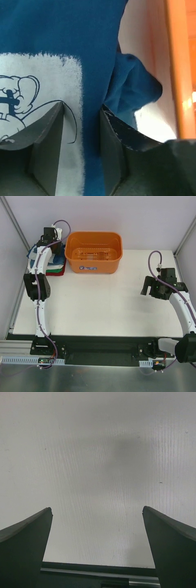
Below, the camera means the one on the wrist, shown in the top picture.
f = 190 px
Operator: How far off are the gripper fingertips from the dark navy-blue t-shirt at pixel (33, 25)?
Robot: roughly 0.077 metres
